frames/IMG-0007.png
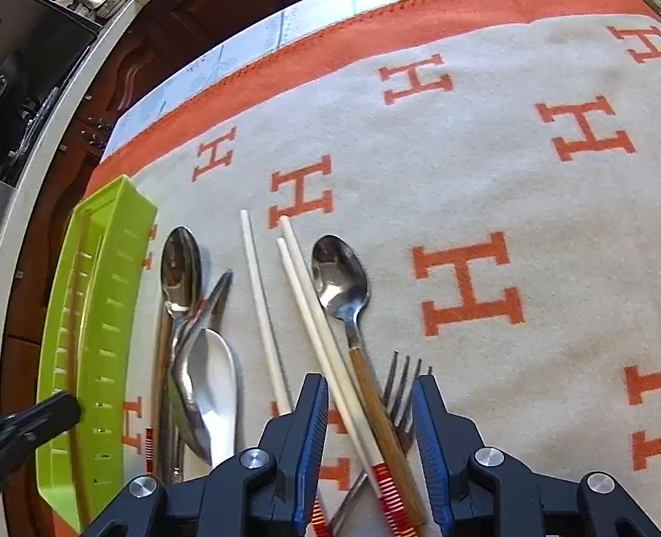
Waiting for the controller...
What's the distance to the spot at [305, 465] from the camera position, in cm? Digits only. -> 7.8
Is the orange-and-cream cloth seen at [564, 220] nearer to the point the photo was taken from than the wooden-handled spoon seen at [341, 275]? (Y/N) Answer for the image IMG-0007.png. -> Y.
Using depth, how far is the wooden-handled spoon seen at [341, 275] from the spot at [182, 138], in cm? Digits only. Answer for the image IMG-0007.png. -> 26.2
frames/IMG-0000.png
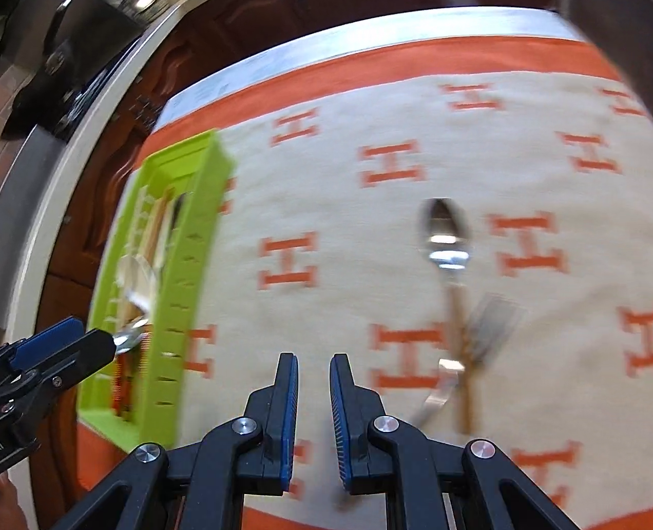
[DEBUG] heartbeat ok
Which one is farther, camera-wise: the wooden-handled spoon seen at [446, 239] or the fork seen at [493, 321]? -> wooden-handled spoon
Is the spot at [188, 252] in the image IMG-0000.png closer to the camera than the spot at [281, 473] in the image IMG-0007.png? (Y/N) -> N.
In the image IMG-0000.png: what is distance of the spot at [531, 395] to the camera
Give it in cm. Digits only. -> 14.5
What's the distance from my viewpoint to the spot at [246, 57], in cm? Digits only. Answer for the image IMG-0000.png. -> 83.1
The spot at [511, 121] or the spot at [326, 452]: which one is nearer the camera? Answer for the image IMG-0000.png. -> spot at [326, 452]
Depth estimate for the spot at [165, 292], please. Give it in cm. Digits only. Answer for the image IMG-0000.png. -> 22.2
